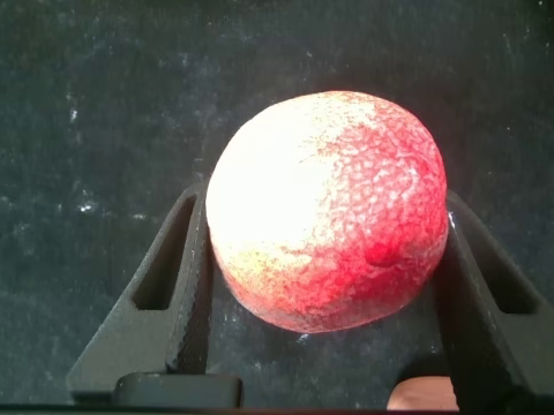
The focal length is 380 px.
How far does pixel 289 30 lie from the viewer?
0.134 m

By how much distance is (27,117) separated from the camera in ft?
0.484

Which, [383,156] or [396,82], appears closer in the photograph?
[383,156]

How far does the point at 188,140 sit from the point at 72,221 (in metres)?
0.058

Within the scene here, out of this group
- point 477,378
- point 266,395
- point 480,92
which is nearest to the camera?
point 477,378

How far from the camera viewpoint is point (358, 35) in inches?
5.19

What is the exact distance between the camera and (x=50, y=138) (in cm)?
14.7

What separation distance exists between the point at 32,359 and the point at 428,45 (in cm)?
19.9

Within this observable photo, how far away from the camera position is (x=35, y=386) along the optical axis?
0.523 feet

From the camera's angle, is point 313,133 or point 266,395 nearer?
point 313,133

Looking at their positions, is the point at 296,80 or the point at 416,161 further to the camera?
the point at 296,80

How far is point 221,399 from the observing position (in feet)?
0.198

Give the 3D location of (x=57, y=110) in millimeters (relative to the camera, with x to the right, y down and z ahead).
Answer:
(-84, -37, 146)

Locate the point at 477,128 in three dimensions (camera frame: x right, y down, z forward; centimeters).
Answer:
(7.2, -2.8, 13.1)

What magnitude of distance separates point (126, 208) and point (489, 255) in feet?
0.414

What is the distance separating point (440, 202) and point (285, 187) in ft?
0.125

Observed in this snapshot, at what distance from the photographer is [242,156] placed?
0.096 metres

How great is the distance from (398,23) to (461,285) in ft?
0.303

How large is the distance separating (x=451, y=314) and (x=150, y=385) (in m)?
0.076

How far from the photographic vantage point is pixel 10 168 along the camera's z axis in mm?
150

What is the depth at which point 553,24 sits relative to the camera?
0.409ft

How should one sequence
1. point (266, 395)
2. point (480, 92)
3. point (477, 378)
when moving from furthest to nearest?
point (266, 395) > point (480, 92) > point (477, 378)

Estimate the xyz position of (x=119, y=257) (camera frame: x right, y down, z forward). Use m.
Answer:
(-0.062, 0.020, 0.150)
